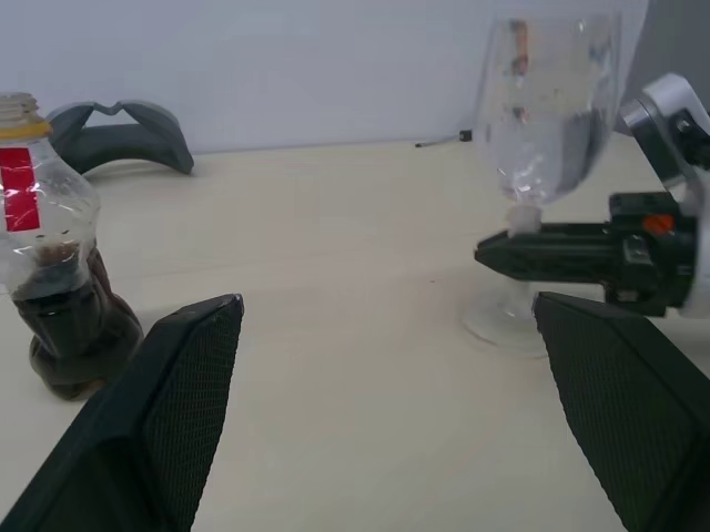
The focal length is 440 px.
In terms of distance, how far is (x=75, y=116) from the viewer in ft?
1.764

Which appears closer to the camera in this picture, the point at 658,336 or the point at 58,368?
the point at 658,336

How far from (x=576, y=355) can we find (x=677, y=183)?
7.42 inches

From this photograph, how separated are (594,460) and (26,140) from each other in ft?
0.777

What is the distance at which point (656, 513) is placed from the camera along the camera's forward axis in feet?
0.208

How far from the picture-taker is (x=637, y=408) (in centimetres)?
6.8

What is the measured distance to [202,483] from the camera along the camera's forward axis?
74 mm

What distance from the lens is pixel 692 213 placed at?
0.218 metres

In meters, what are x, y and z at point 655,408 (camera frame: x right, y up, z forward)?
(0.044, -0.021, 0.064)

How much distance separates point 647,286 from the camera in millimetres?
226

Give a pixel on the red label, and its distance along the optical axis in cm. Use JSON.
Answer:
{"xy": [19, 188], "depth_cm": 18.8}

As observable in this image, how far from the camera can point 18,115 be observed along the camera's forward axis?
19.0cm

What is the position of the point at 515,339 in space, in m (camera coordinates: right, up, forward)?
(0.105, -0.048, 0.289)

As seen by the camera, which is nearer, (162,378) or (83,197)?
(162,378)

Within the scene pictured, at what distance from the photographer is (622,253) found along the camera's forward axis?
0.227 meters

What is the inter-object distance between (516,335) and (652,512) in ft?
0.777

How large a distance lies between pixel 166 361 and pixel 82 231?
0.180 m

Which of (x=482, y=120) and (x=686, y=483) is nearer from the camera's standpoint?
(x=686, y=483)
